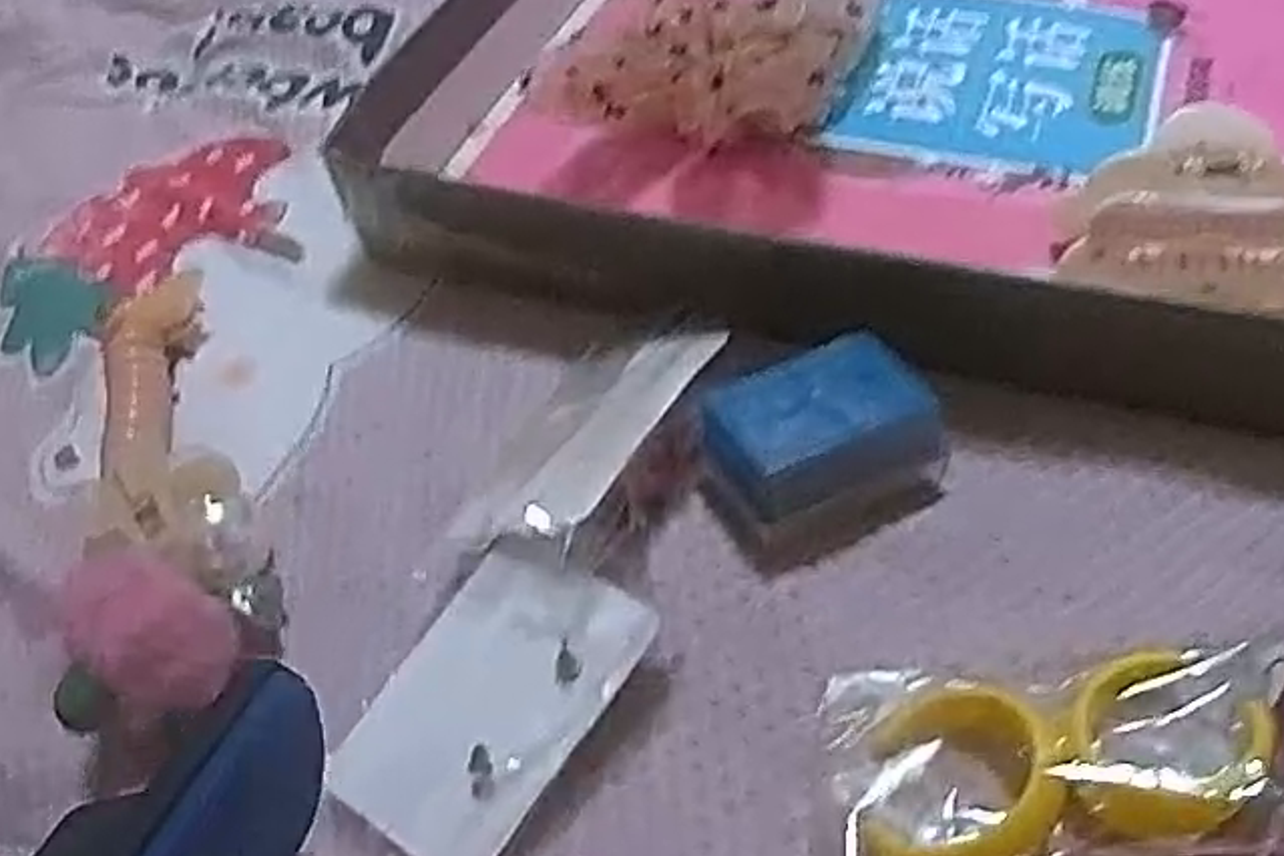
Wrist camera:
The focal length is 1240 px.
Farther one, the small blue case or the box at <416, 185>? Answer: The box.
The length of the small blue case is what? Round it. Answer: I'd guess 0.05 m.
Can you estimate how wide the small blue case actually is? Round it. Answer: Roughly 0.03 m.
